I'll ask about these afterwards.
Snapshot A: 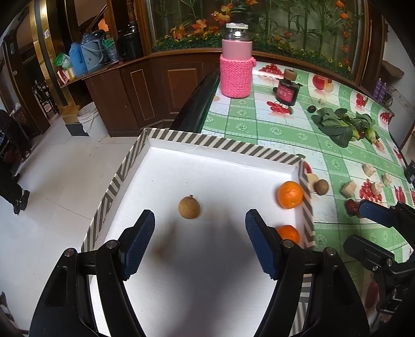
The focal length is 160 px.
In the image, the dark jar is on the right.
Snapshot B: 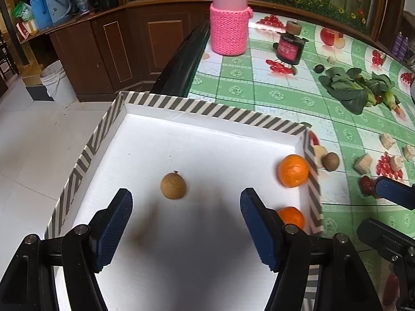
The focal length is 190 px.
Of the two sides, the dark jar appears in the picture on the right.
